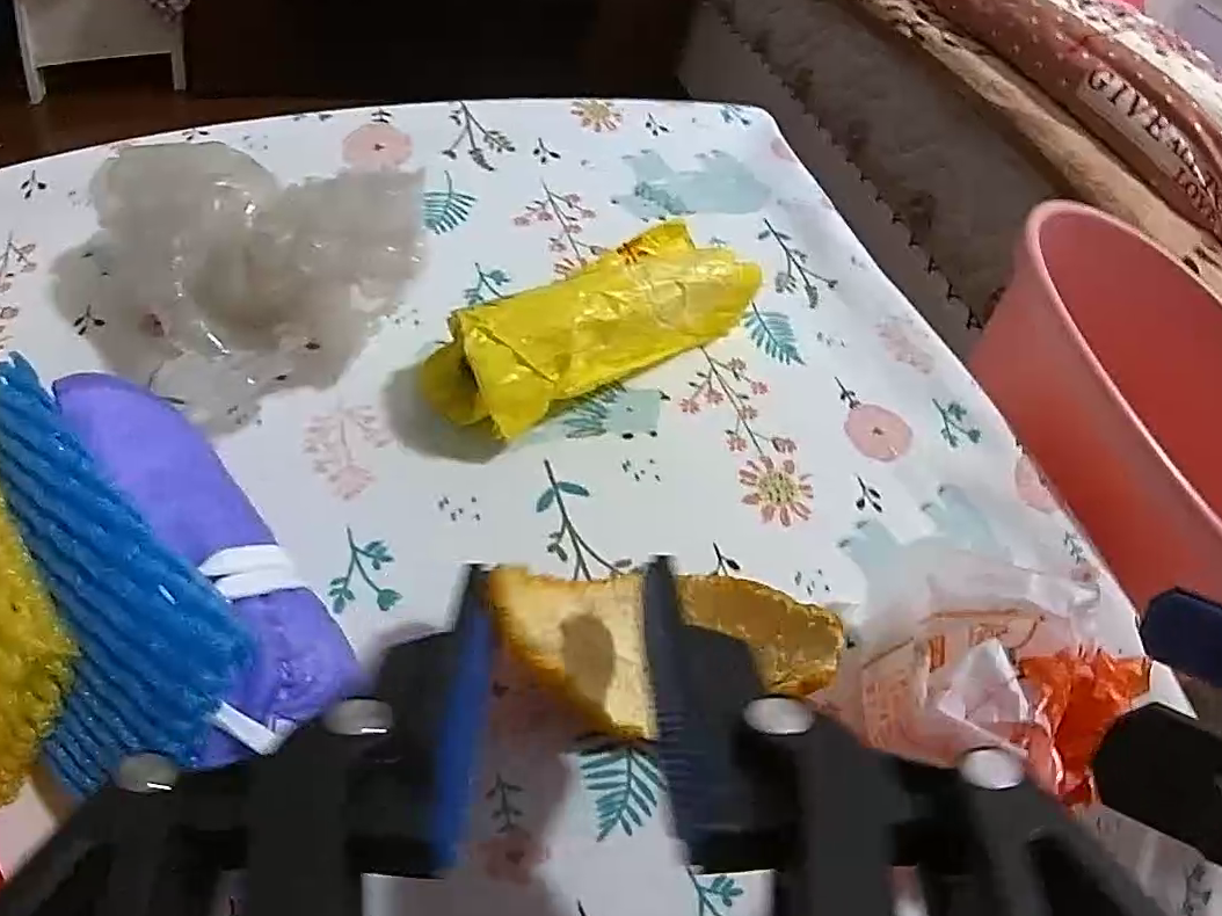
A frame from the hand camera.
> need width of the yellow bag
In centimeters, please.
Approx. 2.9 cm.
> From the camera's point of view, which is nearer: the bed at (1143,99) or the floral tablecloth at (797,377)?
The floral tablecloth.
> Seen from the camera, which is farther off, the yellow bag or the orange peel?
The yellow bag.
